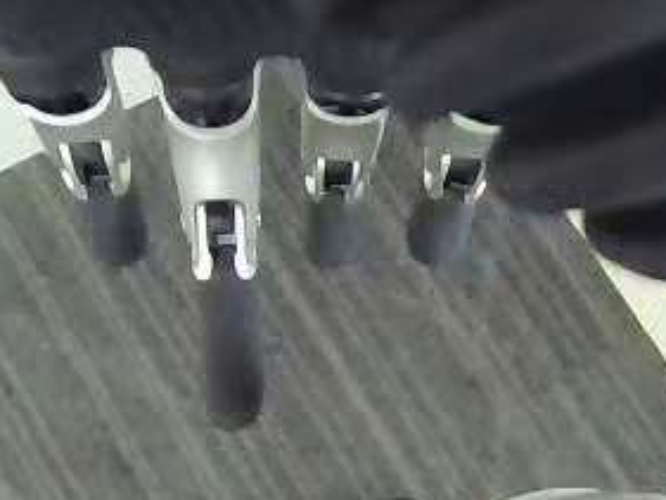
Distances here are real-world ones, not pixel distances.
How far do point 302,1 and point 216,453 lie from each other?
1.897 ft

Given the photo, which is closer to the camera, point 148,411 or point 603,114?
point 603,114

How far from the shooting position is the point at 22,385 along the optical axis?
60.9 centimetres

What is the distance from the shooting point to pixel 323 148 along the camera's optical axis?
0.522ft

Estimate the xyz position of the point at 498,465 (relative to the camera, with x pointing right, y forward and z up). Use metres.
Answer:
(0.158, 0.659, -0.203)

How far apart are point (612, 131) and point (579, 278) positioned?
0.707 meters

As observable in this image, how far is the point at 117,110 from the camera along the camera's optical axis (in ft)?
0.428

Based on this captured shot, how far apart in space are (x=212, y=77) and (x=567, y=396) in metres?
0.651

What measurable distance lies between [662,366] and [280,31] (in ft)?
2.350

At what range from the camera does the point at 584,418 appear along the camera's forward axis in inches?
26.92

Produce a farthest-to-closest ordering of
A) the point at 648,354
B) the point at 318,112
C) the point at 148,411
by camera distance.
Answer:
the point at 648,354 → the point at 148,411 → the point at 318,112

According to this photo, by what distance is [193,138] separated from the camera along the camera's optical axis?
13.7cm

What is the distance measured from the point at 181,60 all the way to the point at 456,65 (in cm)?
4.2

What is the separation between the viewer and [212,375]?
184 mm

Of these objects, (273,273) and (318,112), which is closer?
(318,112)

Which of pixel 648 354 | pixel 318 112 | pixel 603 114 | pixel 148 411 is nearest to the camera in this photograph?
pixel 603 114

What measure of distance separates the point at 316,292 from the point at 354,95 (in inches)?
21.87

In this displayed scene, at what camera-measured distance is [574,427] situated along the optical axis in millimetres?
679

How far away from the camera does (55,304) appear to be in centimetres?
63.5

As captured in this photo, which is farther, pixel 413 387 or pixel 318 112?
pixel 413 387

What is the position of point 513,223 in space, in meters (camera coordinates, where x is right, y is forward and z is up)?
(0.184, 0.733, 0.026)

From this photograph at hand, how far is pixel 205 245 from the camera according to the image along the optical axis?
16.0cm

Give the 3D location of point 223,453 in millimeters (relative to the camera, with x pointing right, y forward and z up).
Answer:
(-95, 620, -179)
